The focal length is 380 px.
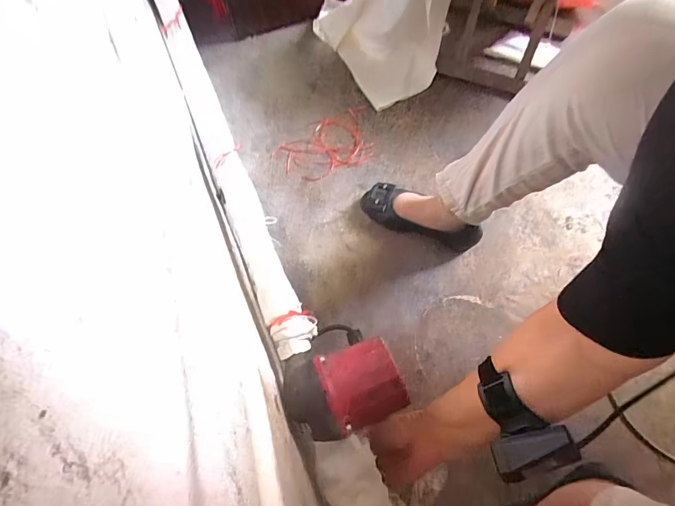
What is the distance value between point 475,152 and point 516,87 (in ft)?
1.343

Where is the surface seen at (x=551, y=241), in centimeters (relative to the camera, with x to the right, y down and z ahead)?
(40.5, -2.2, 72.5)

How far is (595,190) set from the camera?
74.4 cm

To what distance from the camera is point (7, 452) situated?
0.073m

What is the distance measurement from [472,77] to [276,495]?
99.2cm

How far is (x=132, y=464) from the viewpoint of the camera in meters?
0.109

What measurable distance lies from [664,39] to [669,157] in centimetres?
14.8

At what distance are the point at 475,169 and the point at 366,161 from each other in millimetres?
288

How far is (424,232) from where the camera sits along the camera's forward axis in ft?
2.334

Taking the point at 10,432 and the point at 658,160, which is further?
the point at 658,160

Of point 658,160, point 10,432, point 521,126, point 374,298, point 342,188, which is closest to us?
point 10,432

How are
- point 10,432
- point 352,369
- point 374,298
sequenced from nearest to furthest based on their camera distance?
point 10,432, point 352,369, point 374,298

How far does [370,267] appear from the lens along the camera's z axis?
0.708 meters

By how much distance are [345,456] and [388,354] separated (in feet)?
0.355

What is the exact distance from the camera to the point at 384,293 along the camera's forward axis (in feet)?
2.255

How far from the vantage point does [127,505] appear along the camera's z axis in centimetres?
9.9

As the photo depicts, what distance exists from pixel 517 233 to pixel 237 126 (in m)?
0.619

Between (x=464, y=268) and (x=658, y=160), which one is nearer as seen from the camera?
(x=658, y=160)

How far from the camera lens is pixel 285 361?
0.420 metres

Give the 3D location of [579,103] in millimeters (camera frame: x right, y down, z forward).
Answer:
(231, -143, 366)

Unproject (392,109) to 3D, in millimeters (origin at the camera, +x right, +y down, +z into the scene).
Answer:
(120, -313, 837)

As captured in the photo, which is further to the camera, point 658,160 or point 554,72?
point 554,72

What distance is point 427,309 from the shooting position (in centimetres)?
67.2
